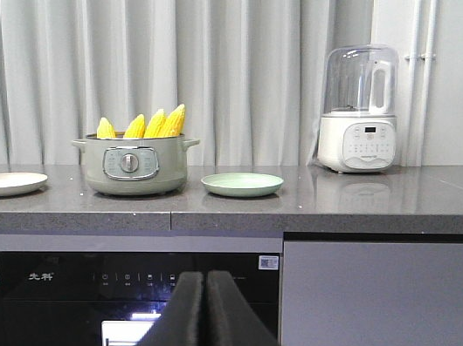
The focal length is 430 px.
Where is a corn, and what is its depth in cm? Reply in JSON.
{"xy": [156, 124], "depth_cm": 111.6}
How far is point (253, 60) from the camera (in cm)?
142.4
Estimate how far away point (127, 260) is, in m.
0.913
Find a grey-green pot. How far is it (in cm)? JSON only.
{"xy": [134, 166], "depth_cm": 94.2}
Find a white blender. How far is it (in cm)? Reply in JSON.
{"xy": [356, 114], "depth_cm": 127.2}
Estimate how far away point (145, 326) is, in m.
0.947
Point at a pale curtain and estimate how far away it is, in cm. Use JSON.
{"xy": [15, 78], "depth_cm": 147.3}
